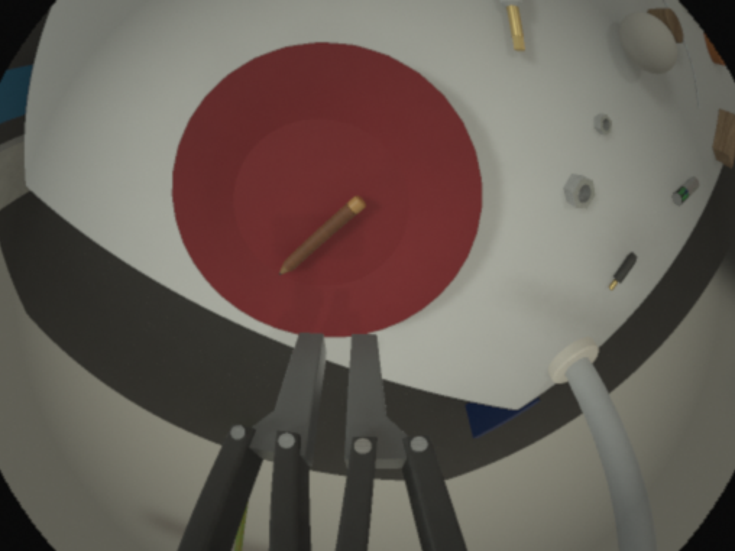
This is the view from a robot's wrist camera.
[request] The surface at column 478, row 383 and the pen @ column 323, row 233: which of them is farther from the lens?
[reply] the surface at column 478, row 383
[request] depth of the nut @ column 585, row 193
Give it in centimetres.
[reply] 15.6 centimeters
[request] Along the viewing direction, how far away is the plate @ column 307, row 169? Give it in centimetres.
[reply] 15.7 centimeters
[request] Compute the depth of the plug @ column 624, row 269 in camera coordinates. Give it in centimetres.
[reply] 19.6 centimeters
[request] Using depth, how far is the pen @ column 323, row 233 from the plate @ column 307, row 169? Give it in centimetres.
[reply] 4.5 centimeters
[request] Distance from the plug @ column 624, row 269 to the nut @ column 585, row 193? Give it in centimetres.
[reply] 13.8 centimeters
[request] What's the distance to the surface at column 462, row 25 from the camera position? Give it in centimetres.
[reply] 10.1 centimeters
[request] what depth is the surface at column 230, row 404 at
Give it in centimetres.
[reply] 188.6 centimeters
